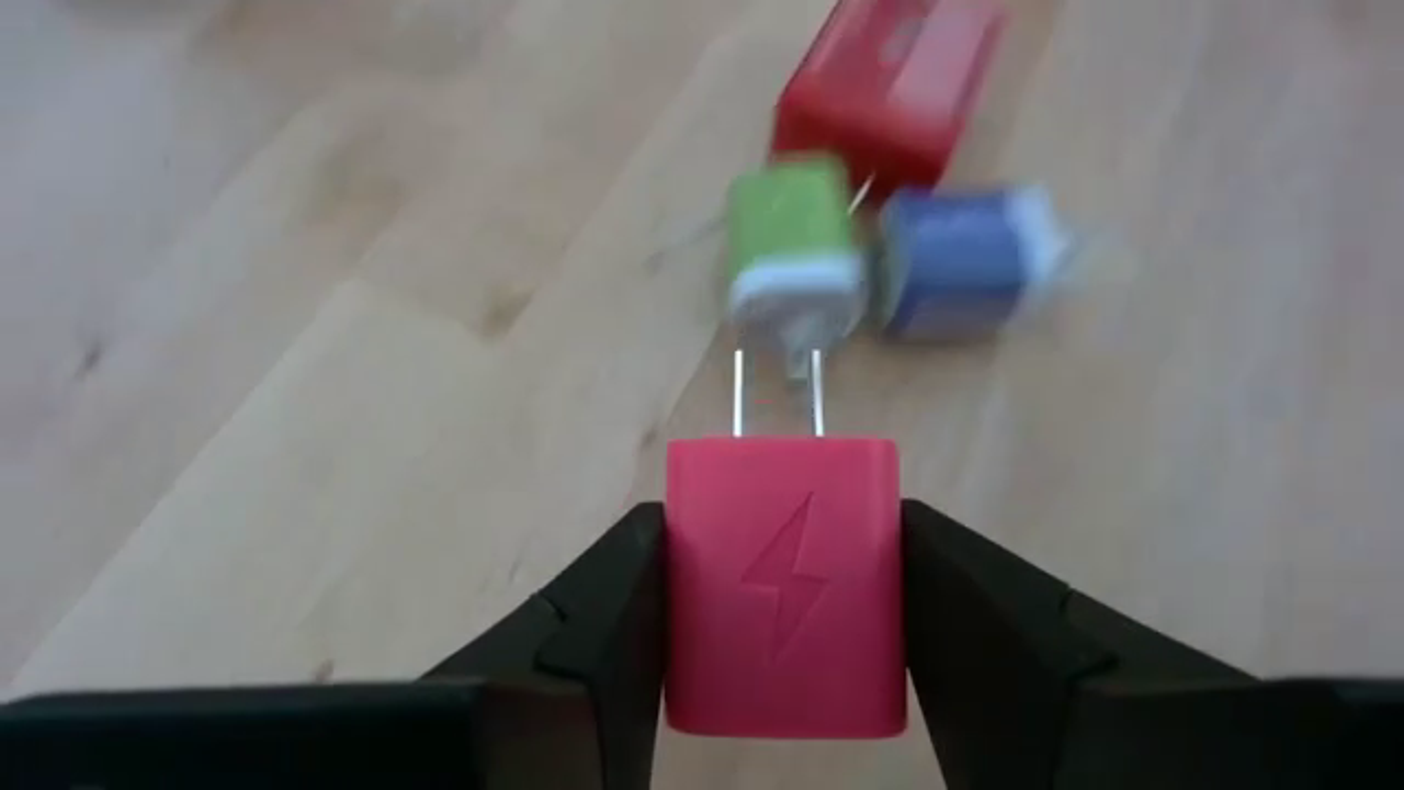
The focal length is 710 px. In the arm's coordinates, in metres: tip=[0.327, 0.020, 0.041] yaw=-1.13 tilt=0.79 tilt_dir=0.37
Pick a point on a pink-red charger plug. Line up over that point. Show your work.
Pink-red charger plug: at (784, 580)
Where the gripper would land: (773, 527)
Gap right in the image ≈ -0.001 m
Gap up in the image ≈ -0.012 m
Image right, in the arm's axes = (cos(yaw), sin(yaw)) = (cos(-1.13), sin(-1.13)) = (0.427, -0.904)
Image up, in the arm's axes = (-sin(yaw), cos(yaw)) = (0.904, 0.427)
Move = gap right · image right + gap up · image up = -0.001 · (0.427, -0.904) + (-0.012) · (0.904, 0.427) = (-0.011, -0.004) m
Target = tip + move = (0.327, 0.020) + (-0.011, -0.004) = (0.316, 0.016) m
Length of the move = √((-0.011)² + (-0.004)²) = 0.012 m
Lined up already (within 0.02 m)? 0.012 < 0.02, so yes
